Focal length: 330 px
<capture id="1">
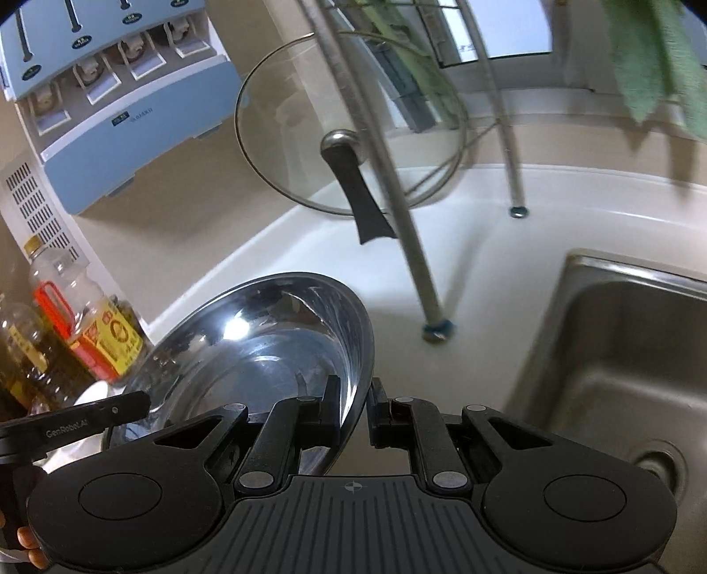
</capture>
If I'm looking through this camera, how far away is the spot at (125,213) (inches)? 15.2
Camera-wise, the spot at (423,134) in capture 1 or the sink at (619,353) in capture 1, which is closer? sink at (619,353) in capture 1
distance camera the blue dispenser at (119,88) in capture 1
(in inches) 11.1
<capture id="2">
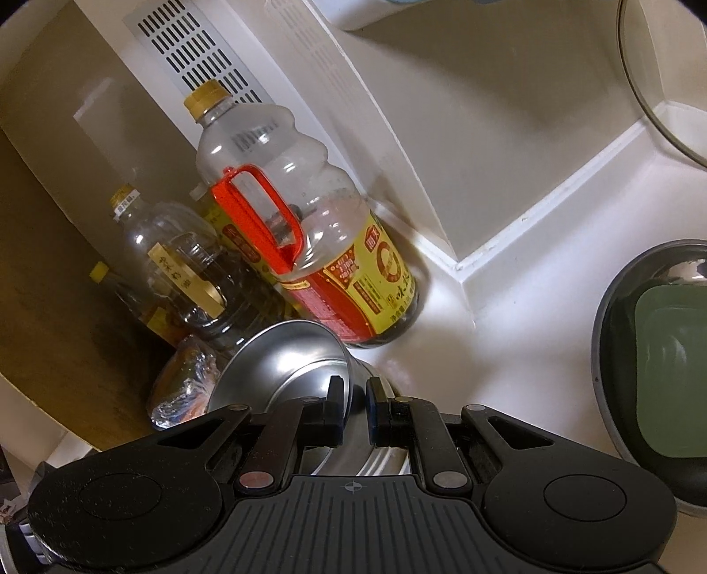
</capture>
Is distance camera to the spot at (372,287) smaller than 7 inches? No
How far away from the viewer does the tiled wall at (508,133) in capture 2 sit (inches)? 8.7
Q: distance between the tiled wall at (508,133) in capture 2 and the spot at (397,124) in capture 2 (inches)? 4.0
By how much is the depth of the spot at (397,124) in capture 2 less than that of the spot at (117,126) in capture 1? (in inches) 3.6
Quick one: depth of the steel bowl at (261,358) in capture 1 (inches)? 8.0
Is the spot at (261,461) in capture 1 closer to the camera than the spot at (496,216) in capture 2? Yes
